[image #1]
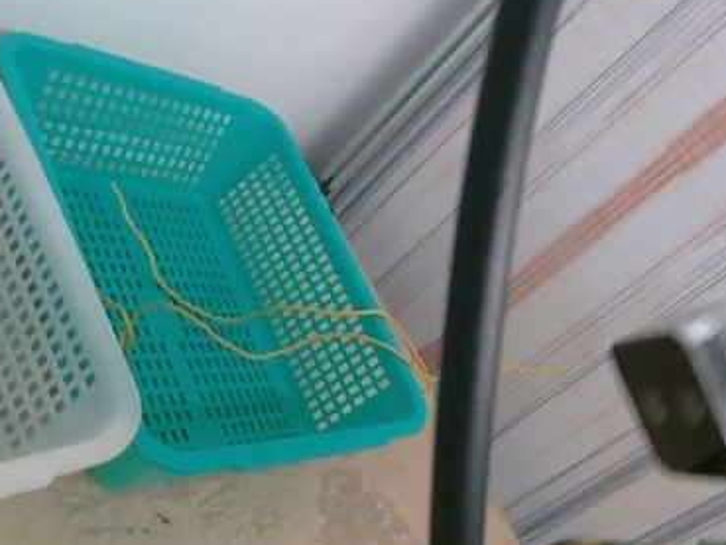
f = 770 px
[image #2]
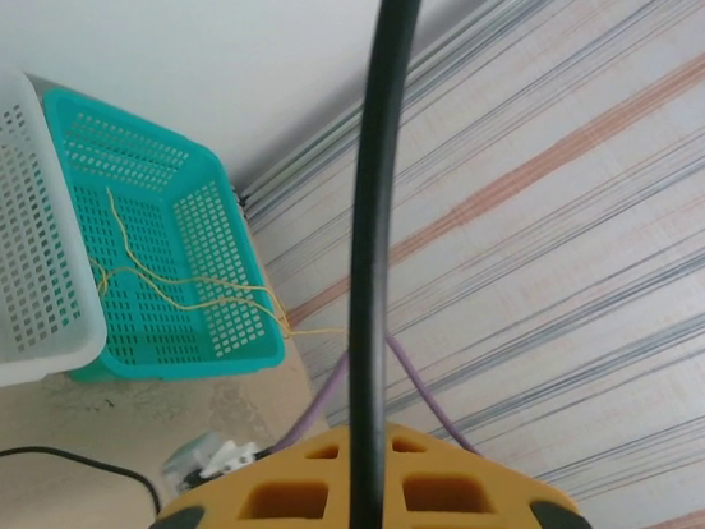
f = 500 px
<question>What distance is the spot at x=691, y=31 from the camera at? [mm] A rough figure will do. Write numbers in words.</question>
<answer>six hundred sixty-nine millimetres</answer>
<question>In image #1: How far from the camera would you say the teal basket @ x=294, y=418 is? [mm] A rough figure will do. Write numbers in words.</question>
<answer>six hundred fifty-three millimetres</answer>
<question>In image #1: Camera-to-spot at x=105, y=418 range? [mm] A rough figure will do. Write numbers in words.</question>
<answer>four hundred twenty millimetres</answer>
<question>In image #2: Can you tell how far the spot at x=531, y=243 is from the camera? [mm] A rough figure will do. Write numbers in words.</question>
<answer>seven hundred fifty-seven millimetres</answer>
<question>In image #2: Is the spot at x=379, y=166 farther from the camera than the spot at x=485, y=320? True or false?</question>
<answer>false</answer>
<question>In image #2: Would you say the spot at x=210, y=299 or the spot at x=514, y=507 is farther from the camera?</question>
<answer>the spot at x=210, y=299</answer>
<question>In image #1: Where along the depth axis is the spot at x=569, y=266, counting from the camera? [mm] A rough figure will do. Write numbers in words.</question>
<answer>seven hundred ninety-nine millimetres</answer>
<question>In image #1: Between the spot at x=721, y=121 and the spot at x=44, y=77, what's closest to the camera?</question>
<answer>the spot at x=44, y=77</answer>
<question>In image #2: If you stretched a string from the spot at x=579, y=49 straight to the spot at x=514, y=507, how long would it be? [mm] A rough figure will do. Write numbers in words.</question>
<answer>eight hundred twenty-eight millimetres</answer>
